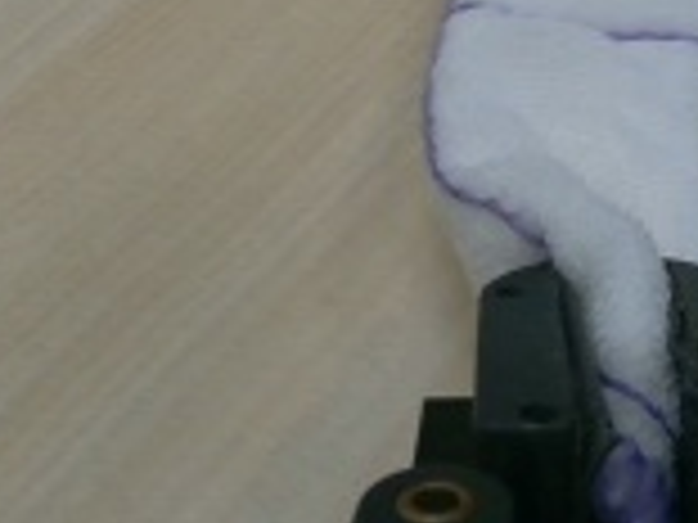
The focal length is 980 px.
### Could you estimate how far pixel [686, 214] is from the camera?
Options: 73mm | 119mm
119mm

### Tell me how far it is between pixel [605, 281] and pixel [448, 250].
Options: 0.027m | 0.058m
0.027m

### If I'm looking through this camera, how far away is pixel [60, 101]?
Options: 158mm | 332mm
158mm

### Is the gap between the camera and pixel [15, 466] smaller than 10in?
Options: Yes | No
Yes

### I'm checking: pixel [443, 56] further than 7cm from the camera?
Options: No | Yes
Yes

